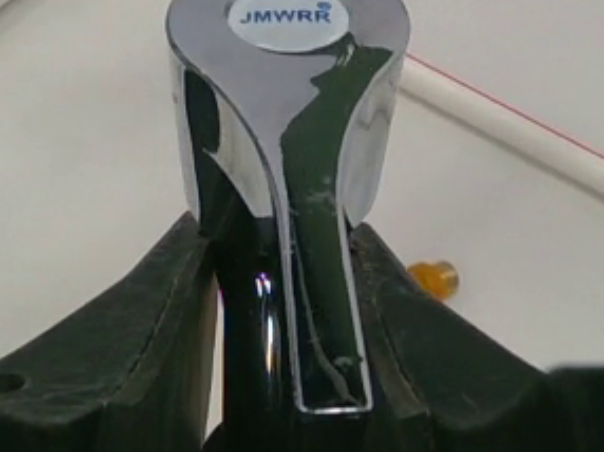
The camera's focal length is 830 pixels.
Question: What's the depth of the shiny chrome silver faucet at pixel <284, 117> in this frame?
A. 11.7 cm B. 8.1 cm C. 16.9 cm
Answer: A

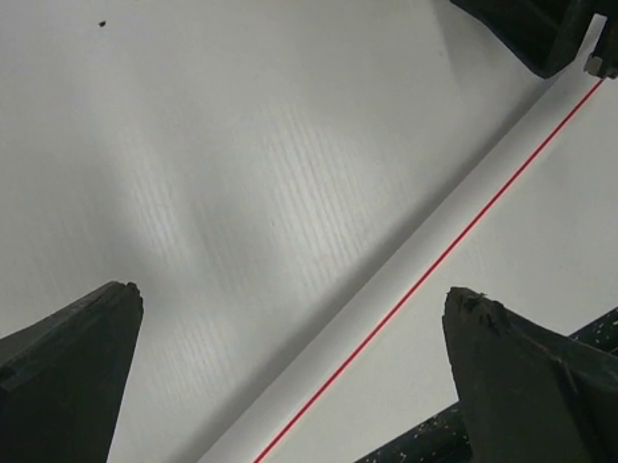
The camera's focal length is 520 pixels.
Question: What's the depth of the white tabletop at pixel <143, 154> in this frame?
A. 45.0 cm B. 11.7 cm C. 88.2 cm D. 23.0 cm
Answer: D

